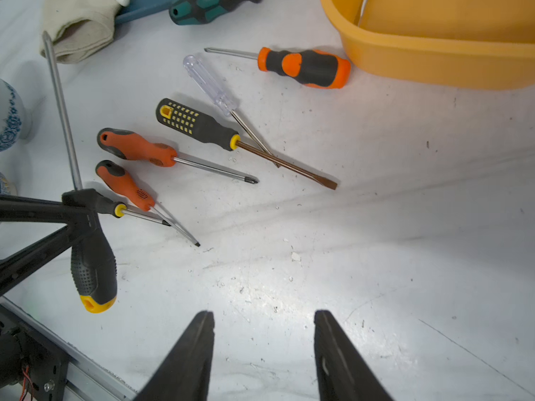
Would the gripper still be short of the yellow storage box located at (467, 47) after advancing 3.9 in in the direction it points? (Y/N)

N

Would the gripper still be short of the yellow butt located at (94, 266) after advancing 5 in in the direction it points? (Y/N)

N

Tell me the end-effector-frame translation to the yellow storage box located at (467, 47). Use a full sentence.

The TCP reaches the yellow storage box located at (467, 47) after a tool-frame translation of 3.9 in to the right, 3.7 in up and 2.8 in forward.

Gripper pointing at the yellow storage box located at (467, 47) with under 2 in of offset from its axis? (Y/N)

N

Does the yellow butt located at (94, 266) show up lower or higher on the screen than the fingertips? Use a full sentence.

In the photo, the yellow butt located at (94, 266) appears higher than the fingertips.

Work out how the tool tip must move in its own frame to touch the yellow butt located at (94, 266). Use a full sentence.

Using the gripper's own axes, the move from the fingertips to the yellow butt located at (94, 266) is 4.5 in to the left, 1.1 in down and 2.3 in forward.

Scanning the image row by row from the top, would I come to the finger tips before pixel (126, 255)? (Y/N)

N.

